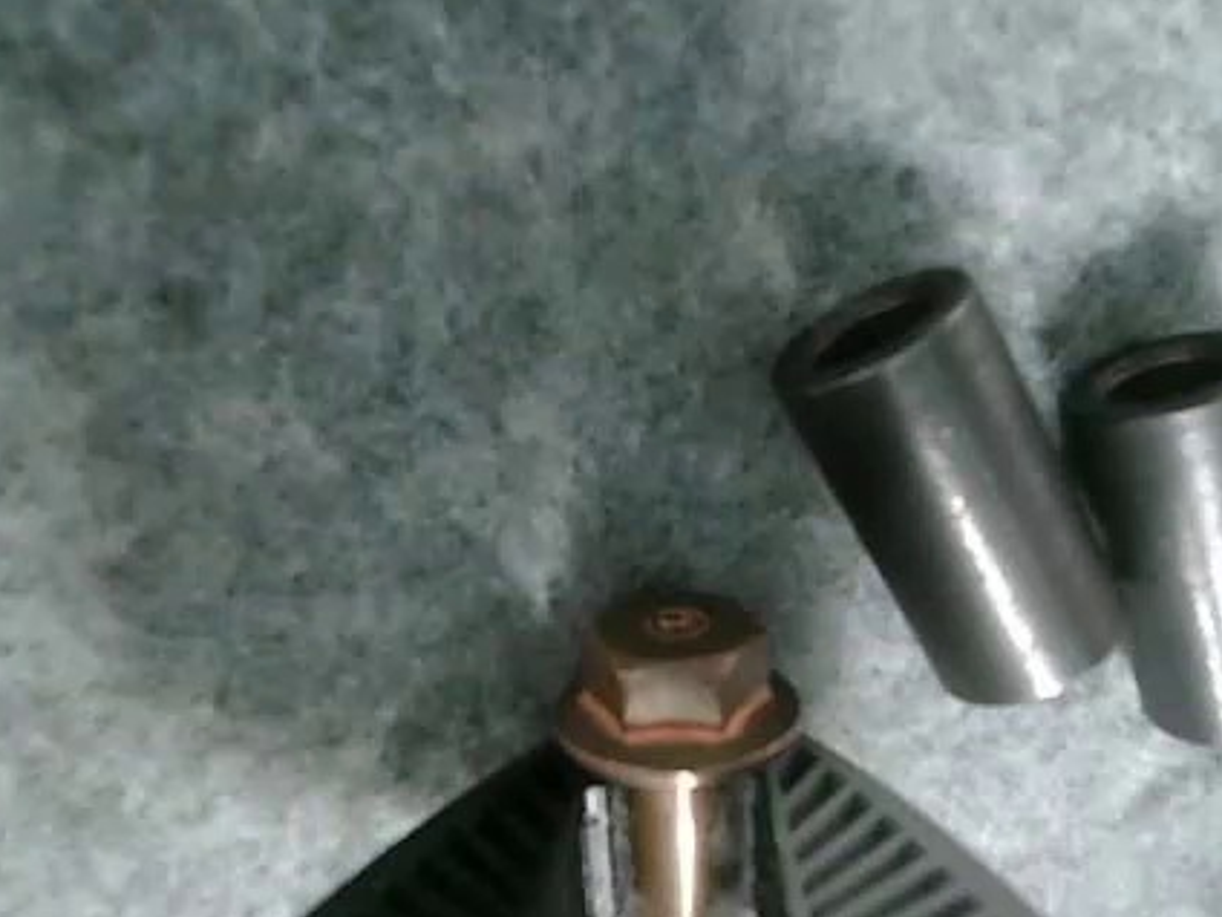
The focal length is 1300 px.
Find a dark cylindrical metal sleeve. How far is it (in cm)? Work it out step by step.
Pixel: (900, 390)
Edges: (856, 299), (1054, 693)
Apparent size = sqrt((1054 - 856)^2 + (693 - 299)^2) = 441 px
Real size ≈ 3.7 cm
Depth = focal length * real size / apparent size = 1300 * 3.7 / 441 = 10.9 cm
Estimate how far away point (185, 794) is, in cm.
10.8
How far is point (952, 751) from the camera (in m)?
0.13
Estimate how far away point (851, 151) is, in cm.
10.7
